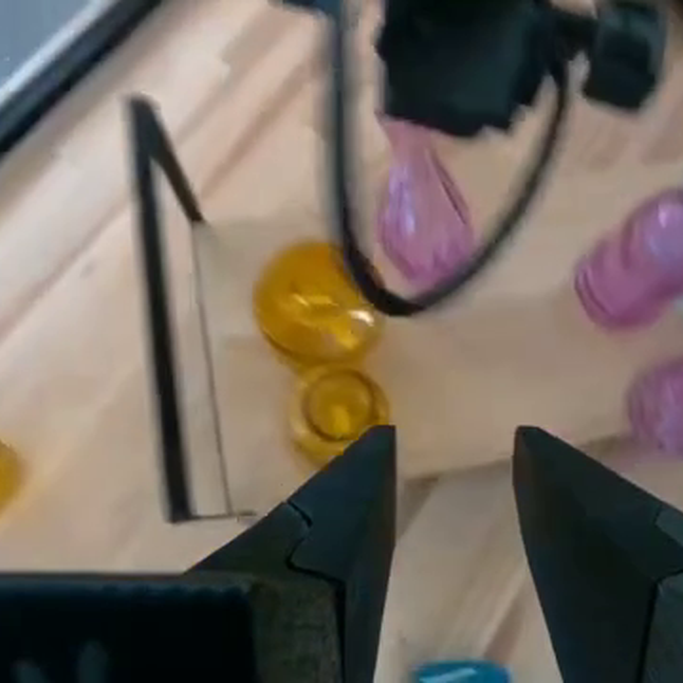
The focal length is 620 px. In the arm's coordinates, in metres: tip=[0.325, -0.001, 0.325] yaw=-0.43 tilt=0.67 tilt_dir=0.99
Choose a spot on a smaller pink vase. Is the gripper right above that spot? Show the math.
Smaller pink vase: pixel (666, 249)
Going straight down, the gripper lands at: (366, 522)
Gap right in the picture ≈ 0.162 m
Gap up in the picture ≈ 0.147 m
Picture right, in the arm's axes = (cos(yaw), sin(yaw)) = (cos(-0.43), sin(-0.43)) = (0.909, -0.417)
Picture up, in the arm's axes = (-sin(yaw), cos(yaw)) = (0.417, 0.909)
Move = gap right * picture right + gap up * picture up = 0.162 * (0.909, -0.417) + 0.147 * (0.417, 0.909) = (0.209, 0.066) m
Goal = tip + move = (0.325, -0.001) + (0.209, 0.066) = (0.534, 0.065) m
Distance to move = sqrt(0.209^2 + 0.066^2) = 0.219 m
Lined up (within 0.02 m)? 0.219 >= 0.02, so no
